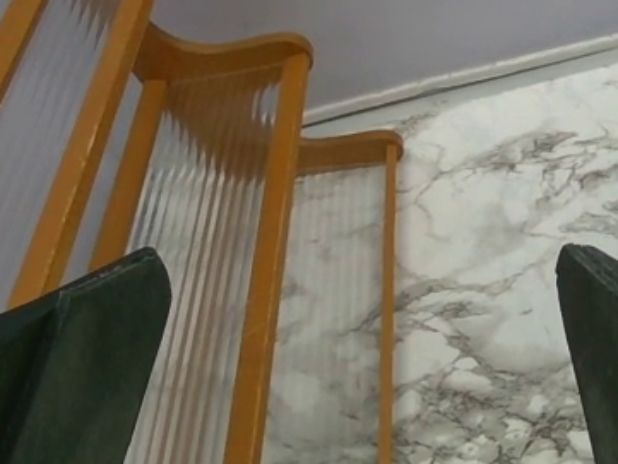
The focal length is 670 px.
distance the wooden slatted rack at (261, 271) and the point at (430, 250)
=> Best guess: 199 mm.
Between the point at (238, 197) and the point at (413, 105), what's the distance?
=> About 197 mm, straight-line.
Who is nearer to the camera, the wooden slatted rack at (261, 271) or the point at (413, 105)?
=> That's the wooden slatted rack at (261, 271).
